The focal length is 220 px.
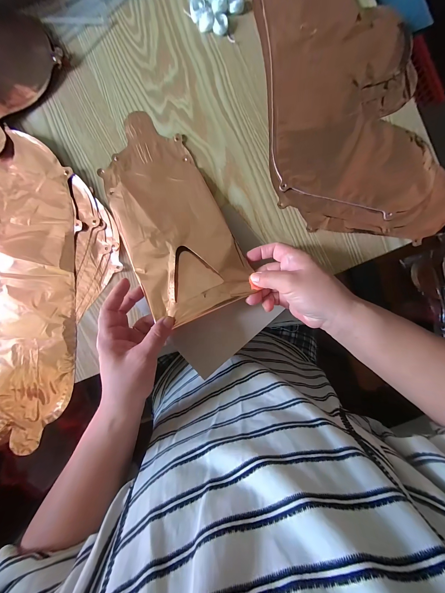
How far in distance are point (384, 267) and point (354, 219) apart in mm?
428

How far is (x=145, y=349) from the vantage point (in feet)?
0.78

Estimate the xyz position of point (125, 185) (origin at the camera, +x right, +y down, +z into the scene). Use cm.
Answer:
(-13.4, -15.3, 31.1)

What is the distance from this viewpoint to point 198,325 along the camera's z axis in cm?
31.9

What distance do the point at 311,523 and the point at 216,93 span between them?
471 mm

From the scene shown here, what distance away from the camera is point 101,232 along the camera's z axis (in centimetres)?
31.7

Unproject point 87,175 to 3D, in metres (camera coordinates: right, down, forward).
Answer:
(-0.190, -0.170, 0.316)

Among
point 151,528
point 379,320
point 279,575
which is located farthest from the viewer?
point 379,320

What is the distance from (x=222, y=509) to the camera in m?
0.17

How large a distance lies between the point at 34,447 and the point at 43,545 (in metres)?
0.14

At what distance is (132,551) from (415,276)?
792 mm

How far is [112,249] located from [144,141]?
0.16 m

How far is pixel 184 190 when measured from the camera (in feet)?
1.02

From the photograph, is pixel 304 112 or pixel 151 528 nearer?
pixel 151 528

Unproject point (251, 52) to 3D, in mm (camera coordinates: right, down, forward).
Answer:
(41, -344, 316)

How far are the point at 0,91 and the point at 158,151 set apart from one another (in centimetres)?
22.7

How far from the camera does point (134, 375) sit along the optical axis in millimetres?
232

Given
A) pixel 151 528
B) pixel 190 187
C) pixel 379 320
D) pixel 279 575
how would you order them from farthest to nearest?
pixel 190 187, pixel 379 320, pixel 151 528, pixel 279 575

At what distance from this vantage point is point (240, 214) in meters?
0.32

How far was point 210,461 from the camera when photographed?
209 millimetres

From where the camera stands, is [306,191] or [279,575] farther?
[306,191]

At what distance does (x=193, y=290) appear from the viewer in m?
0.28

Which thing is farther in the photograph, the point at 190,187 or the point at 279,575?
the point at 190,187
